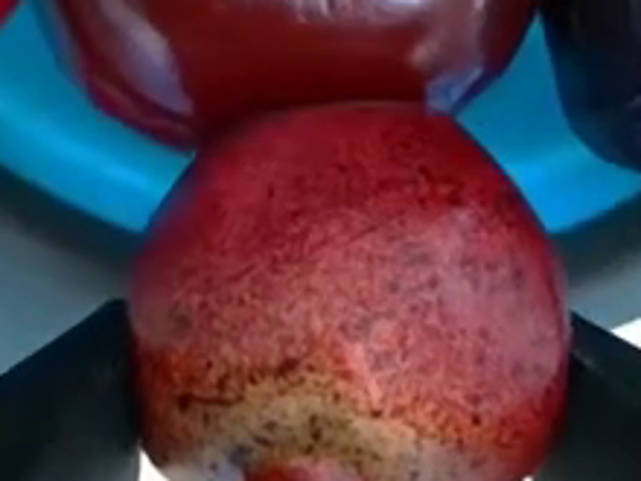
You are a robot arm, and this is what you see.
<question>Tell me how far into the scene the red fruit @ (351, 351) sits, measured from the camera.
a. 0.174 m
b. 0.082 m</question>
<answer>b</answer>
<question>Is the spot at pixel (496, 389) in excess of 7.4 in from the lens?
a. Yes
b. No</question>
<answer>b</answer>
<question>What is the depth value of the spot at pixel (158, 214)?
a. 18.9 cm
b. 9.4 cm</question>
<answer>b</answer>
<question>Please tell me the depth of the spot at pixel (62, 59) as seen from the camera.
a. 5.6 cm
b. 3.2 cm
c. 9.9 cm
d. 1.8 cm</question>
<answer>c</answer>
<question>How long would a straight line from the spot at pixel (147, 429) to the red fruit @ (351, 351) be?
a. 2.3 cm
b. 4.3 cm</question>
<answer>a</answer>
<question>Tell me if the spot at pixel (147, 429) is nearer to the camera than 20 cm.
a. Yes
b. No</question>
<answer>a</answer>
